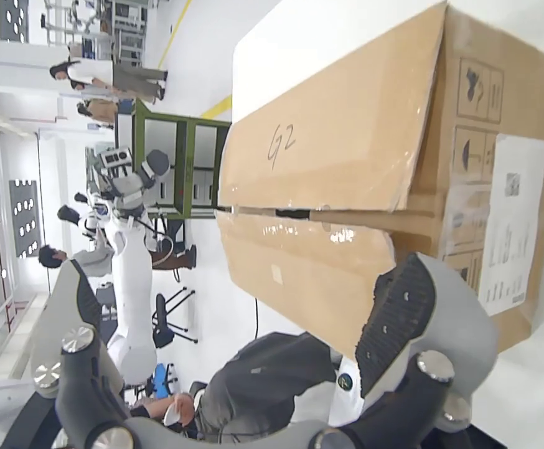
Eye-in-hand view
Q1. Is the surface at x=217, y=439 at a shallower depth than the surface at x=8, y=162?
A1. yes

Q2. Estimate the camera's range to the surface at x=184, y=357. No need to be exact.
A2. 142in

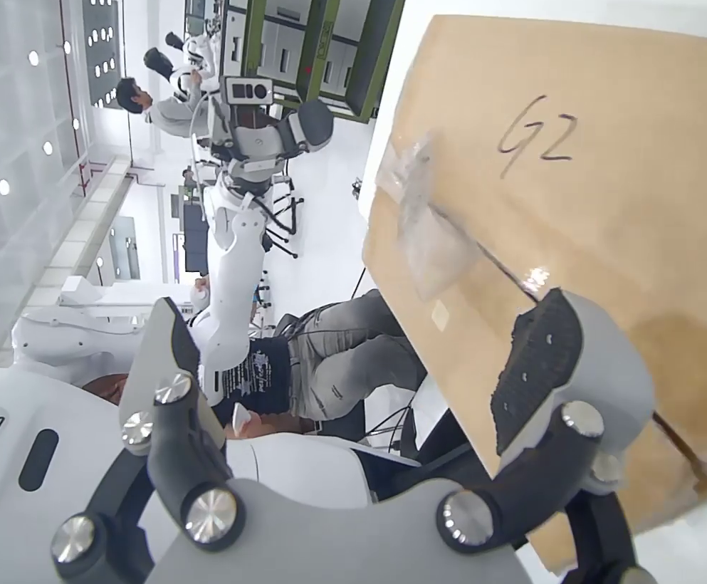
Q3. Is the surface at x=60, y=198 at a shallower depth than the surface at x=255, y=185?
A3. no

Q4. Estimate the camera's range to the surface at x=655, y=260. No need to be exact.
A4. 5in

